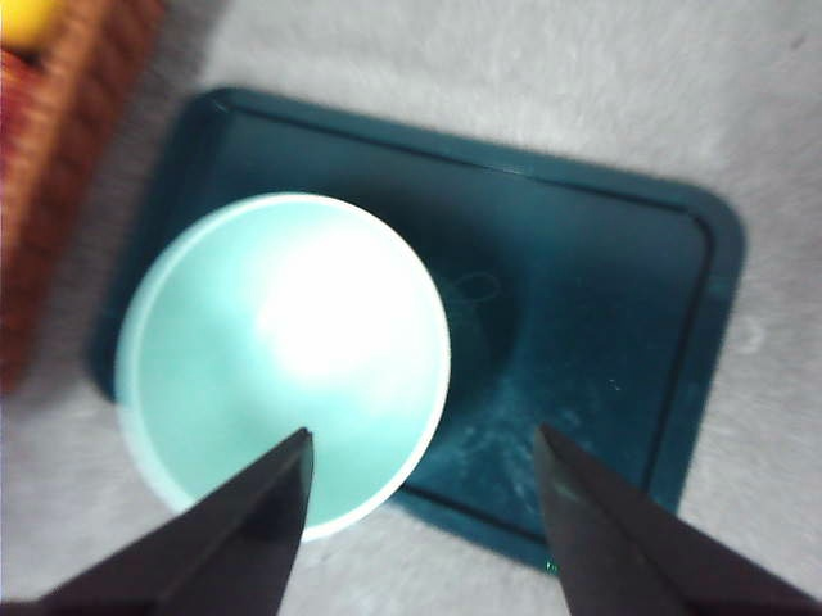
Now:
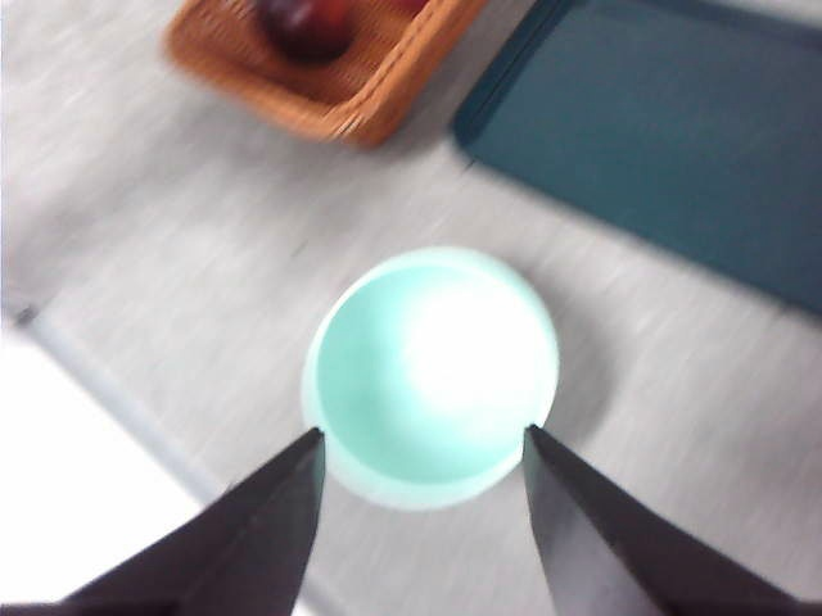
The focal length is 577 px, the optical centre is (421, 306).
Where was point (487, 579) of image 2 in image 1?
out of view
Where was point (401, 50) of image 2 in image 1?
out of view
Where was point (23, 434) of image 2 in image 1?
out of view
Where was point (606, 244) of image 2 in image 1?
hidden
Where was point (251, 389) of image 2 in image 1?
out of view
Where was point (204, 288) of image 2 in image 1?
out of view
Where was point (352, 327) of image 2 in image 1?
out of view
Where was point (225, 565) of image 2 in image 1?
on the gripper
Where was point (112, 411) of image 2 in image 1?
out of view
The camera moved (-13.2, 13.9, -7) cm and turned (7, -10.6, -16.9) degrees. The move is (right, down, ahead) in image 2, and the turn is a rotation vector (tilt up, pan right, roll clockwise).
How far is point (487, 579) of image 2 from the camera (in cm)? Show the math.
Match in image 1: out of view, so can't triangulate
Estimated depth ≈ 28.1 cm
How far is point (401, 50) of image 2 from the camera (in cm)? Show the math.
Match in image 1: out of view, so can't triangulate
Estimated depth ≈ 33.4 cm
